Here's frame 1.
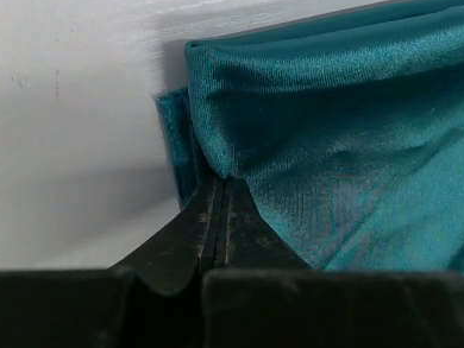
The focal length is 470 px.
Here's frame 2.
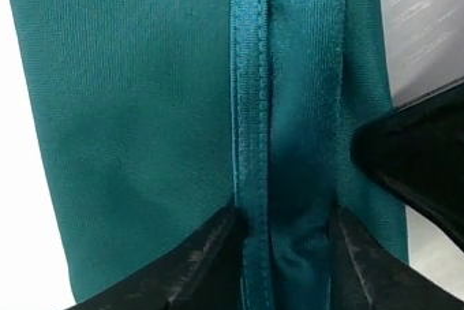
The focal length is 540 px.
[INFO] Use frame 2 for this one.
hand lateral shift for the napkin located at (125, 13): 3.8 cm left
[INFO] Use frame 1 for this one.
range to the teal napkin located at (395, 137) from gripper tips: 7.7 cm
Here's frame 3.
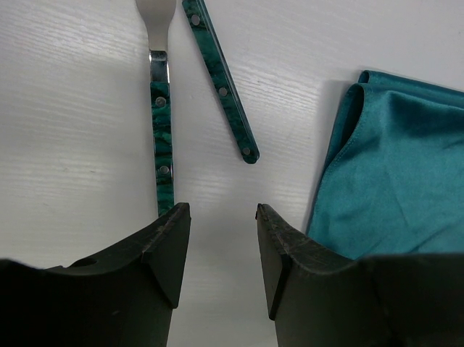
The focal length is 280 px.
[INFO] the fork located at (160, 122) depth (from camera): 18.6 cm
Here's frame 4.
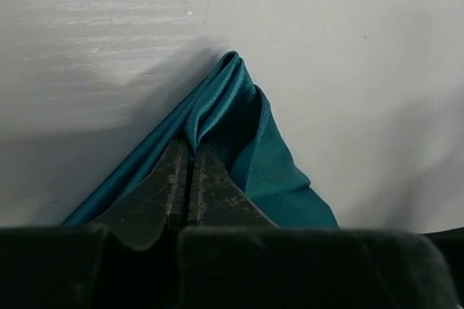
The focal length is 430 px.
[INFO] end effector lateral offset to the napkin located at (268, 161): 3.1 cm right
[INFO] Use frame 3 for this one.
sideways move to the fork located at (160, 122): 4.2 cm left
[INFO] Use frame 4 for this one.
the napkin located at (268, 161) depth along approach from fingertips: 1.7 cm
